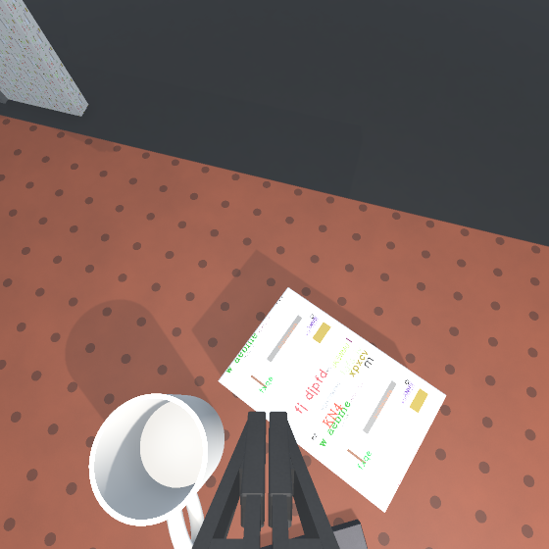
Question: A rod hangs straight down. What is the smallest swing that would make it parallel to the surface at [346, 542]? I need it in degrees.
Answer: Approximately 90°.

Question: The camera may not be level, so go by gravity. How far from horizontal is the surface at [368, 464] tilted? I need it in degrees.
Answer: Approximately 0°.

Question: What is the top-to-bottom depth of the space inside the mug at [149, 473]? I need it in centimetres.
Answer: Approximately 7.5 cm.

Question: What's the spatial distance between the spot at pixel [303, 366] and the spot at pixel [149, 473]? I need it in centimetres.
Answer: Approximately 15.1 cm.

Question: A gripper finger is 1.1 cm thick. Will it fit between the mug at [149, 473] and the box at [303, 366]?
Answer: Yes.

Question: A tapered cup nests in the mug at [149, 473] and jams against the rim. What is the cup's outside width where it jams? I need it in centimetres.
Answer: Approximately 6.6 cm.

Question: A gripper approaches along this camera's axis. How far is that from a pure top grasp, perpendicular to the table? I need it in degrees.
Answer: Approximately 20°.

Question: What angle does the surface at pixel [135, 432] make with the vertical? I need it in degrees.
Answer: Approximately 1°.

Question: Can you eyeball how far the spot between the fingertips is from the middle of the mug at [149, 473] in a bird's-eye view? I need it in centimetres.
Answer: Approximately 7.9 cm.

